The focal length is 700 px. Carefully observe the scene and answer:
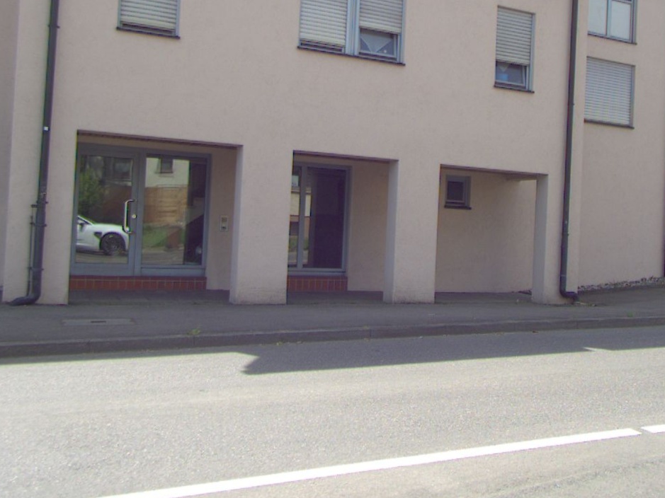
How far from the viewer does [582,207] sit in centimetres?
1510

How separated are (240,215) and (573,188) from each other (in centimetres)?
633

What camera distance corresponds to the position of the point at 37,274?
8.93 meters

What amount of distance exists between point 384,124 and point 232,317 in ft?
14.7

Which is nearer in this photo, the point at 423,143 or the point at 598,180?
the point at 423,143

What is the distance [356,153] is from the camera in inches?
440

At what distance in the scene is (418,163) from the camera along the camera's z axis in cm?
1130

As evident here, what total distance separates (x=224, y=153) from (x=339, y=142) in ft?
7.21

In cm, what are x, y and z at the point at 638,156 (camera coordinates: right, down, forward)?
(692, -201, 1565)

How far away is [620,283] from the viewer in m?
14.8

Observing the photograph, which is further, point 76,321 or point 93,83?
point 93,83

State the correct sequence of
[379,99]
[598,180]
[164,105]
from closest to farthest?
1. [164,105]
2. [379,99]
3. [598,180]

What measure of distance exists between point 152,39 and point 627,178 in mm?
11038

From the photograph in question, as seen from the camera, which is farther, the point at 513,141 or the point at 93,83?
the point at 513,141

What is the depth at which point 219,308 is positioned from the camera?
892cm

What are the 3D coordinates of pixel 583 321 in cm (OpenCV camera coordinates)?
(326, 90, 913)

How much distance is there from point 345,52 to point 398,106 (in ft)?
3.93

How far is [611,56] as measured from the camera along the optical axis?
49.8ft

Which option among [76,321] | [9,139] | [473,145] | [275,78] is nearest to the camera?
[76,321]

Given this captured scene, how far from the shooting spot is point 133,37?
9350 millimetres

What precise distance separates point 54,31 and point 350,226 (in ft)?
19.7

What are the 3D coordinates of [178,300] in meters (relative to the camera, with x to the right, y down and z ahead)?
(-2.09, 0.66, 9.52)

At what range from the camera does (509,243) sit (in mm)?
14318
